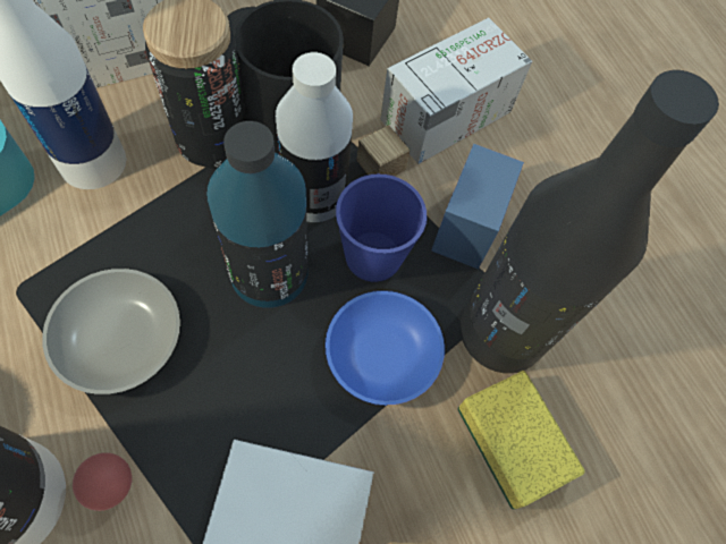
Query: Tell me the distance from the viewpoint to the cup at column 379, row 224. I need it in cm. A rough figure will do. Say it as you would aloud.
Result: fifty-seven centimetres
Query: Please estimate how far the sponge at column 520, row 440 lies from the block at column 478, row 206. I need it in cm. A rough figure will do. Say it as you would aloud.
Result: nineteen centimetres
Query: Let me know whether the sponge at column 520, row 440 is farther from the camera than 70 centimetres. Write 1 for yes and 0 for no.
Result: 0
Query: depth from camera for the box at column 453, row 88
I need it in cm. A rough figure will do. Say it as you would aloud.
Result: fifty-seven centimetres
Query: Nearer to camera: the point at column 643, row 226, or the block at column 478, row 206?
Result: the point at column 643, row 226
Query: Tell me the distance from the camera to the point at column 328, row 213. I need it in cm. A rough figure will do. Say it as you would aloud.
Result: fifty-eight centimetres
